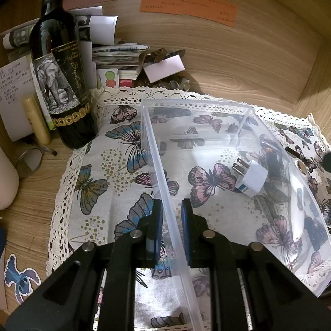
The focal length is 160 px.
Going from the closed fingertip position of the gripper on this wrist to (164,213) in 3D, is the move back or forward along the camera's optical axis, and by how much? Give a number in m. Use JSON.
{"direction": "back", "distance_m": 0.032}

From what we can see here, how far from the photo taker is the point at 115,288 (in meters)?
0.04

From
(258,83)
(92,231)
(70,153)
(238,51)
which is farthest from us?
(258,83)

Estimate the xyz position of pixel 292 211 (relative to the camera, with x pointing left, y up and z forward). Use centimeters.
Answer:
(-18.3, -6.7, 16.4)

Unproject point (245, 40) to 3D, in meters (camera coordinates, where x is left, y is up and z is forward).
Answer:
(-0.185, 0.297, 0.244)

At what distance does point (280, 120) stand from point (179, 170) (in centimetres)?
34.3

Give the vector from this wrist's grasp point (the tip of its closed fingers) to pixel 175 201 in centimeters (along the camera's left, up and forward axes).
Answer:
(-0.6, -0.8, 4.6)

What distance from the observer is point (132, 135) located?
0.24m

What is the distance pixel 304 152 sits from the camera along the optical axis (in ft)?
0.89

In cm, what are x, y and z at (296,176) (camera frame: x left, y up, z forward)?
(-14.9, -1.3, 13.2)

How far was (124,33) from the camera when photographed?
234mm

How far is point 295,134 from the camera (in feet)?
1.04

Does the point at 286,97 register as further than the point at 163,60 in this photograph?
Yes

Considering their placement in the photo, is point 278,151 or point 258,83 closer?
point 278,151

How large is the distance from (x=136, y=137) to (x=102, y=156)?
0.06 meters

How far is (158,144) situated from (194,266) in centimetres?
17.6

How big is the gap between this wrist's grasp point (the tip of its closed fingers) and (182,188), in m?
0.06

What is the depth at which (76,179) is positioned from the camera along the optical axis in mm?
184

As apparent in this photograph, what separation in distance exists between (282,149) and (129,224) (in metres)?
0.20

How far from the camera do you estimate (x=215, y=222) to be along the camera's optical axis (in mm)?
165

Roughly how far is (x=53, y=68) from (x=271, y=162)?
0.29m

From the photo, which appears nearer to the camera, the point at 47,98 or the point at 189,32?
the point at 47,98

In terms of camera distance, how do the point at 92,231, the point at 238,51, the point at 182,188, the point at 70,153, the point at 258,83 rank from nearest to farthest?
the point at 92,231 < the point at 182,188 < the point at 70,153 < the point at 238,51 < the point at 258,83

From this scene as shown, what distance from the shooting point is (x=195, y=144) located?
0.23 metres

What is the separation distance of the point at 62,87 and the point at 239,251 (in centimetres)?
23.4

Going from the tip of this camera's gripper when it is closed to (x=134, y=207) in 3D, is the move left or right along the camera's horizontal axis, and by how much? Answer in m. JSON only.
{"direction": "left", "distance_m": 0.040}

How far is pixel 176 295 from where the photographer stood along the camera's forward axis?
4.38 inches
